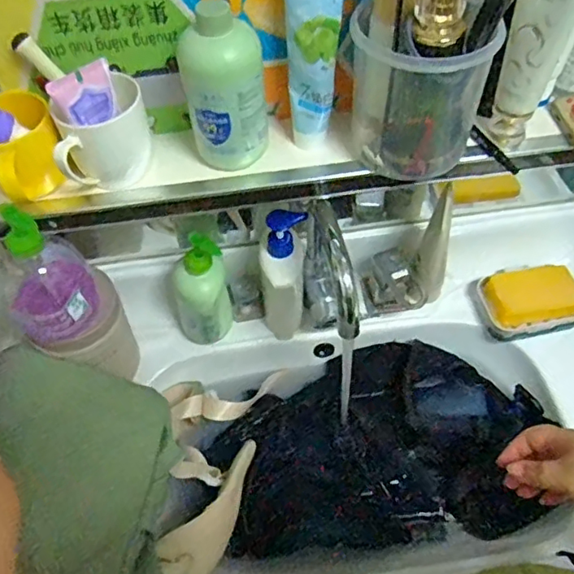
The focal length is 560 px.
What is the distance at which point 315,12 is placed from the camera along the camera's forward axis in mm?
454

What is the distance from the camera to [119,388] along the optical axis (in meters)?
0.647

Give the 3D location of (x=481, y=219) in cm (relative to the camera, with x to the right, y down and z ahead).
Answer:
(26.3, -9.1, 75.6)

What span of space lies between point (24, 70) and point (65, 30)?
0.194 feet

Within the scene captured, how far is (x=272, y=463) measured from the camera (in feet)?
2.351

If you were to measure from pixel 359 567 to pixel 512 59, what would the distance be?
1.846 ft

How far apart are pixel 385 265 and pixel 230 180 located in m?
0.250

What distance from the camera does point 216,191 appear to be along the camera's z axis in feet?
1.874

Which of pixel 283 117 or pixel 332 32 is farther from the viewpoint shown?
pixel 283 117

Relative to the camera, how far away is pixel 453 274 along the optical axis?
795 mm

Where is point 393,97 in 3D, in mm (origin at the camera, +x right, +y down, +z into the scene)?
(92, -163, 477)

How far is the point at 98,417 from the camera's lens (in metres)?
0.619

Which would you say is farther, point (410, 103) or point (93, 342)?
point (93, 342)

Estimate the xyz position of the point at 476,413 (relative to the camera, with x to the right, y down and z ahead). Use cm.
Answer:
(24.7, 16.4, 73.6)

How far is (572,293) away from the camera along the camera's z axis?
74.6 cm

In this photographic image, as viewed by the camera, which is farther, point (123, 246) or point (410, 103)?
point (123, 246)

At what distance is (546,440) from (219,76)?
44.1cm

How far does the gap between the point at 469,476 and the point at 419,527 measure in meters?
0.087

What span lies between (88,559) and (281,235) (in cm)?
37.2

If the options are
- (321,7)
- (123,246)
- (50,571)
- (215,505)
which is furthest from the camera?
(123,246)

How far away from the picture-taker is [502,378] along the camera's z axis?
74.6 cm

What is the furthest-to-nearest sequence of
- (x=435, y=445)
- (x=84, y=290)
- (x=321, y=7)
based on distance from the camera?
(x=435, y=445) > (x=84, y=290) > (x=321, y=7)

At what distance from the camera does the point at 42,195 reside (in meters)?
0.525
